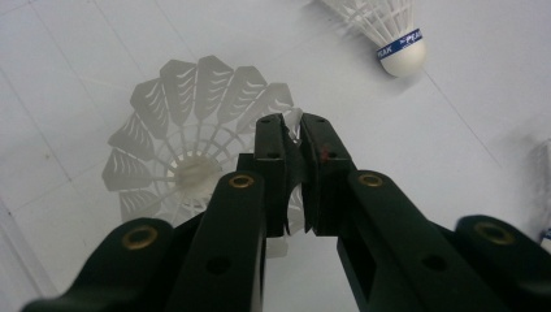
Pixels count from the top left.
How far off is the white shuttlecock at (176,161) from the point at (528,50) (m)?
0.25

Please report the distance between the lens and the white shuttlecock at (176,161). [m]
0.13

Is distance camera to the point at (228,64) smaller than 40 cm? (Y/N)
Y.

